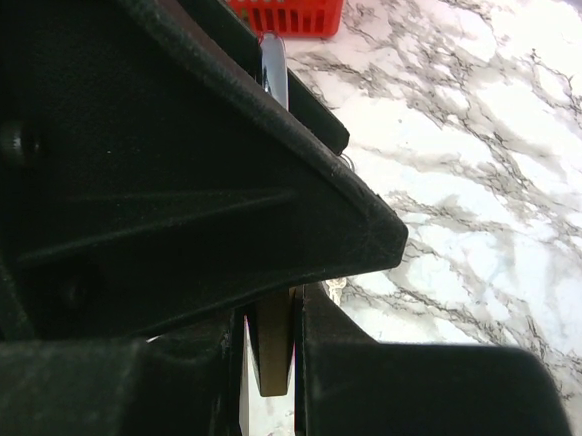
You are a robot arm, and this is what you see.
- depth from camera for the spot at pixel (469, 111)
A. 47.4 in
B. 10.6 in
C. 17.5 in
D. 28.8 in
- C
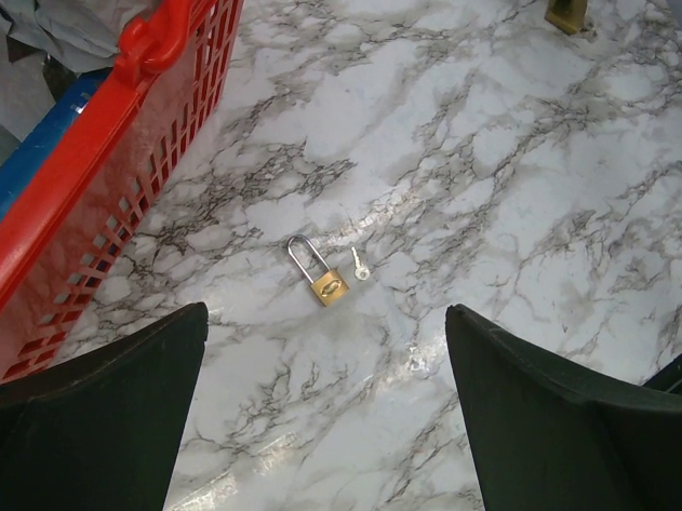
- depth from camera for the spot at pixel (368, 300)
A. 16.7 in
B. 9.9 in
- A
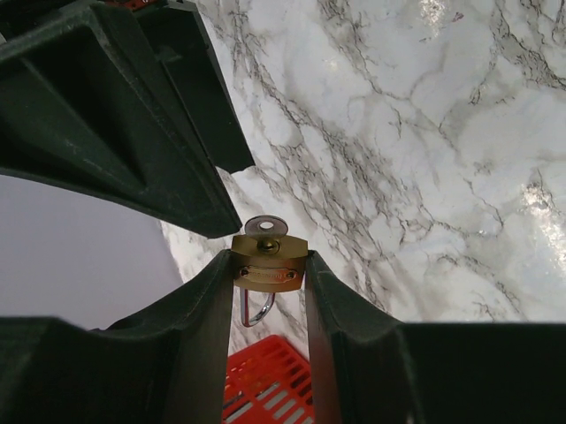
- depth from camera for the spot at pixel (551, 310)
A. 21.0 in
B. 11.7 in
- B
